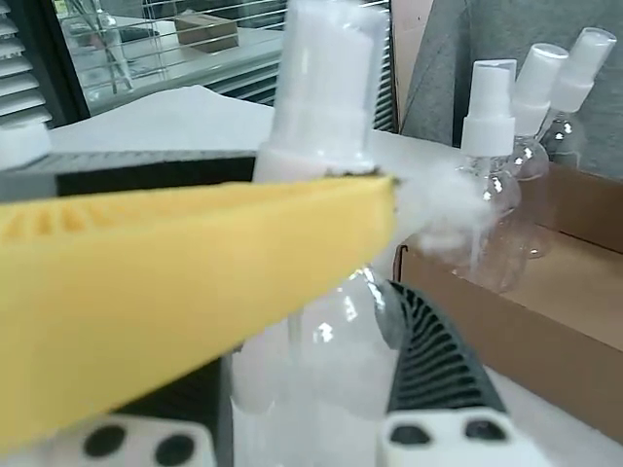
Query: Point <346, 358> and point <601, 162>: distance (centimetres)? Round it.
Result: approx. 38 cm
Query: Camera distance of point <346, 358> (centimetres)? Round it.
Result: approx. 10 cm
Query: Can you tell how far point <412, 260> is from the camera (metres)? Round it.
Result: approx. 0.25 m
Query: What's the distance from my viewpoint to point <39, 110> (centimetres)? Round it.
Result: approx. 61 cm
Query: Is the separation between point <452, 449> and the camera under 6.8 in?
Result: yes
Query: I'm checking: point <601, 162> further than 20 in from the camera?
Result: no
